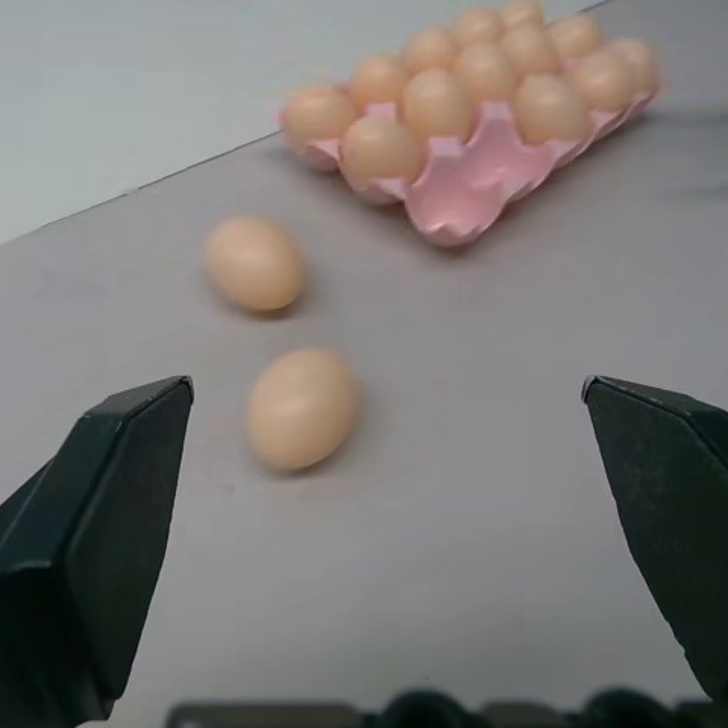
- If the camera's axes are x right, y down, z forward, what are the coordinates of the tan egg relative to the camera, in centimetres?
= (11.5, -13.8, 31.4)
